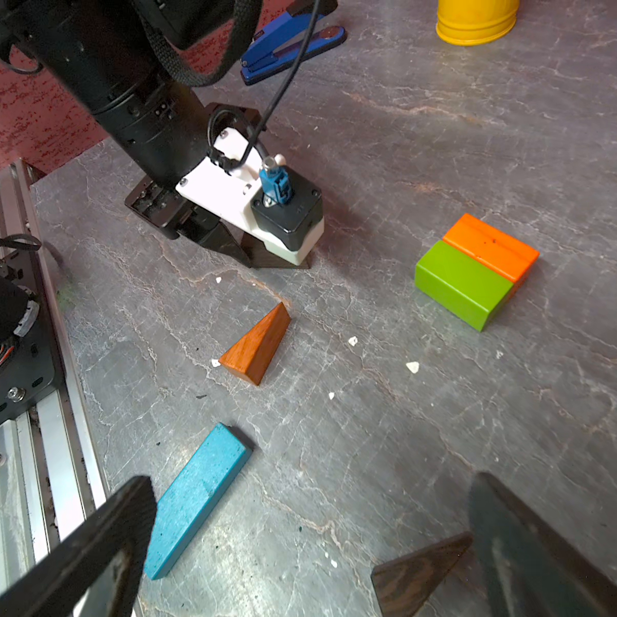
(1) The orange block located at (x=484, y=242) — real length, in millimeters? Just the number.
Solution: 60
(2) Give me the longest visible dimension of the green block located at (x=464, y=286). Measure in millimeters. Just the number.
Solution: 61
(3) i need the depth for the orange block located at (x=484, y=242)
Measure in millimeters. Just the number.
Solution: 256
